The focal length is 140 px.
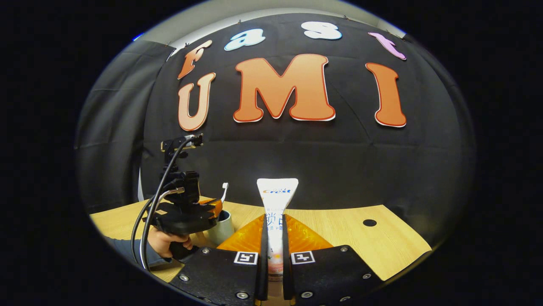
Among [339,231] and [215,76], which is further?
[215,76]

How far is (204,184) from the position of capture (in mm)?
588

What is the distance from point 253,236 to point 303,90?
0.448 metres

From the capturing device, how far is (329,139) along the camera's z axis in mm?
404

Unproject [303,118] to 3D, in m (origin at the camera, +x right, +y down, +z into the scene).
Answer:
(0.096, -0.138, 0.410)

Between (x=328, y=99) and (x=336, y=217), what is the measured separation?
455 millimetres

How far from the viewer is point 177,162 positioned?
0.625m

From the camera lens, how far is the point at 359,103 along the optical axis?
343mm

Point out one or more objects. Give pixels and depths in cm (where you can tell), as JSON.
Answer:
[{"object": "grey metal cup", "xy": [221, 227], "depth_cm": 25.7}, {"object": "blue-grey sleeve", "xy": [123, 248]}, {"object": "white toothpaste tube", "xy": [276, 204]}]

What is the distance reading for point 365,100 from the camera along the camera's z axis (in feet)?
1.093

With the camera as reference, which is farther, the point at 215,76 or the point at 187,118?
the point at 187,118

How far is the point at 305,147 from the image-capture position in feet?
1.417

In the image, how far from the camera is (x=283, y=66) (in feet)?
1.264

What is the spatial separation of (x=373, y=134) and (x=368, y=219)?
13.18 inches

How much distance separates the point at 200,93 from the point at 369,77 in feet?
2.336

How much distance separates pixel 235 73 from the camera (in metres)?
0.441

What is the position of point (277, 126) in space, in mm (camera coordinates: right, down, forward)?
(14, -114, 441)
